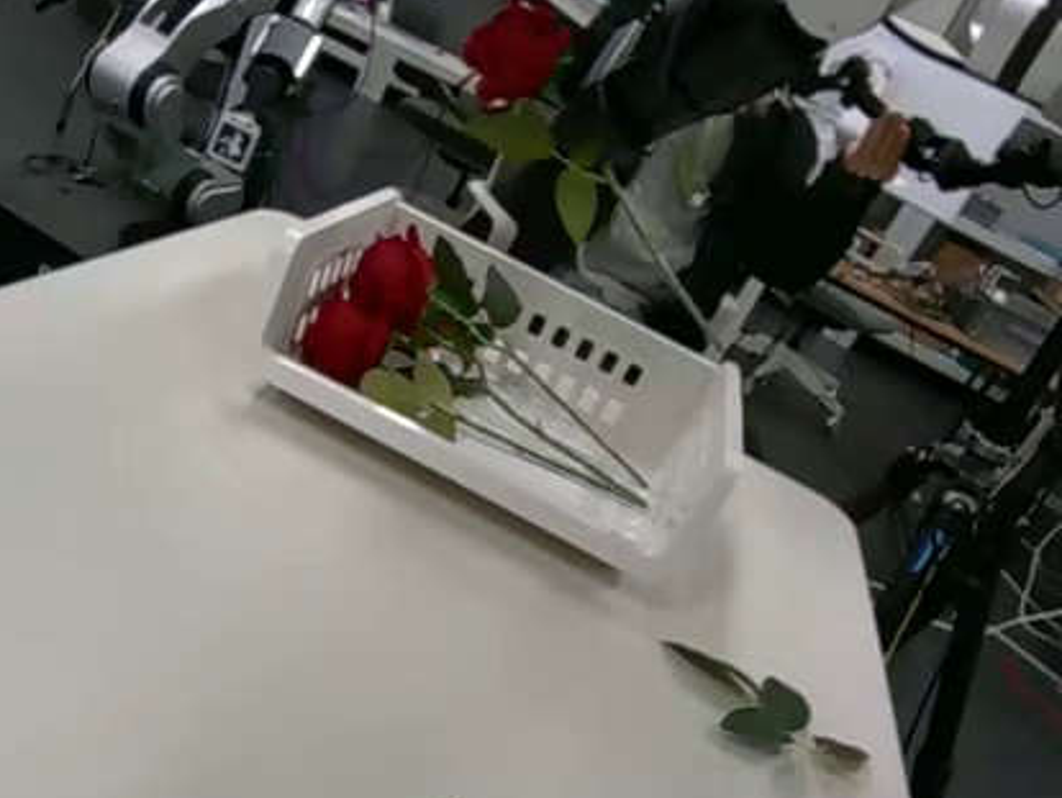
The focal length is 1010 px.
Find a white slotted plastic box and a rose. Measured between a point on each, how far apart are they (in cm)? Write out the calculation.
White slotted plastic box: pixel (632, 542), depth ≈ 71.5 cm
Rose: pixel (514, 47), depth ≈ 71.5 cm
Offset across the image ≈ 36.3 cm
Depth offset = 71.5 − 71.5 = 0.0 cm
Distance = √(offset across the image² + depth offset²) = √(36.3² + 0.0²) = 36.3 cm
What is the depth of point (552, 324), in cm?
94.7
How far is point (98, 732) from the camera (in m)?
0.443
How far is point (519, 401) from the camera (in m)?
0.920
